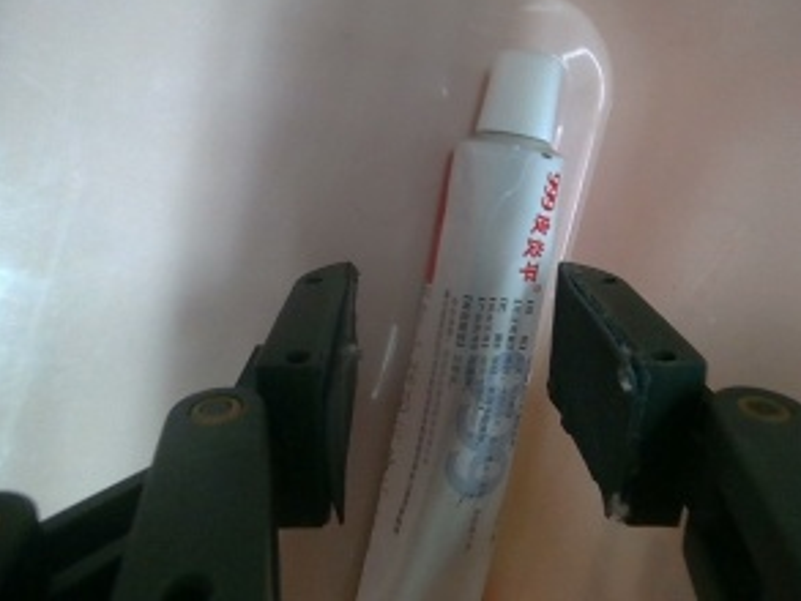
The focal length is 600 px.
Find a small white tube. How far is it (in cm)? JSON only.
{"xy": [457, 424], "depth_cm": 11.9}
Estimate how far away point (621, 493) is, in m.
0.076
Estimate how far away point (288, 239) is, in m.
0.119
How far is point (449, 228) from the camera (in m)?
0.120
